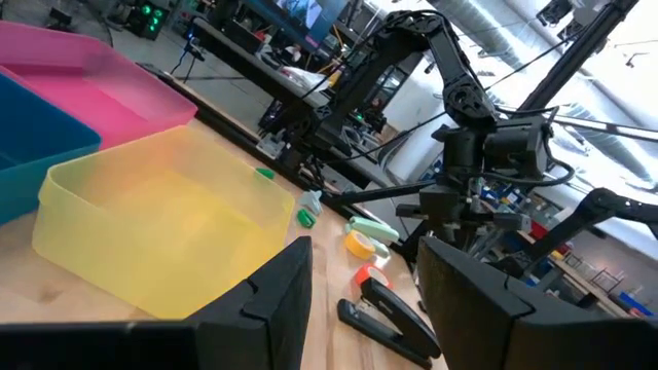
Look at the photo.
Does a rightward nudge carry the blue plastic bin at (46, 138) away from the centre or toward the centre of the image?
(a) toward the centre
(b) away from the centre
(a)
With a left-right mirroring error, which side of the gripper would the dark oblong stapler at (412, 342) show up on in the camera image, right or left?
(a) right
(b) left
(b)
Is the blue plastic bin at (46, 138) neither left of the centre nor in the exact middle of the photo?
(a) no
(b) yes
(a)
